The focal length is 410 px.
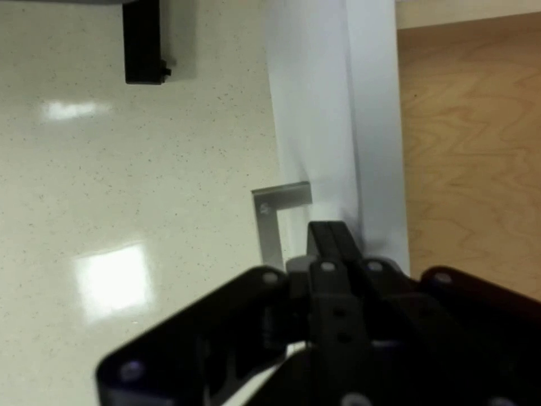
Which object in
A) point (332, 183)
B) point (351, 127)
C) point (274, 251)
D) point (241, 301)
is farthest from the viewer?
point (274, 251)

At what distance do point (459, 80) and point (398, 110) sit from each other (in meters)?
0.166

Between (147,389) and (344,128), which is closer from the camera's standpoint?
(147,389)

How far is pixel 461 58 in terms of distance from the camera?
292mm

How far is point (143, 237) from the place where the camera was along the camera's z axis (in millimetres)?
919

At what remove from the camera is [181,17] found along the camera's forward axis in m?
0.852

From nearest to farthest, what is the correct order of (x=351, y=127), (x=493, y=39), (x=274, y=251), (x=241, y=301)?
(x=241, y=301) → (x=351, y=127) → (x=274, y=251) → (x=493, y=39)

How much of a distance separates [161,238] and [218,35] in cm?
46.2

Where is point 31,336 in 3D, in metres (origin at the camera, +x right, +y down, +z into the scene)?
(-0.544, 0.305, 0.916)

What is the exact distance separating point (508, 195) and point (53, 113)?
2.731ft

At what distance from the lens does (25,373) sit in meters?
0.928

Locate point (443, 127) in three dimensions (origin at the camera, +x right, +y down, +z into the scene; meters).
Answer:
(0.123, -0.054, 0.302)

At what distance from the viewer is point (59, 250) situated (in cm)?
89.2

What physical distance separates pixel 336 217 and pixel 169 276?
0.816 m

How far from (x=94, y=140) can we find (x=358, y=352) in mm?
884

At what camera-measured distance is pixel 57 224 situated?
0.881 metres

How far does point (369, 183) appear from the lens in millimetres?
165

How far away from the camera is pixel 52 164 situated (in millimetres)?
856

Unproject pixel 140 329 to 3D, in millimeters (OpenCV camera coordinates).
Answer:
(-308, 298, 959)

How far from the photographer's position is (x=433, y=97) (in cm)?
29.6

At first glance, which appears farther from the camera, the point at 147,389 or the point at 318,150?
the point at 318,150

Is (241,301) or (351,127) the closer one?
(241,301)

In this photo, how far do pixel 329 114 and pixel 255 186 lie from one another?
0.756 metres
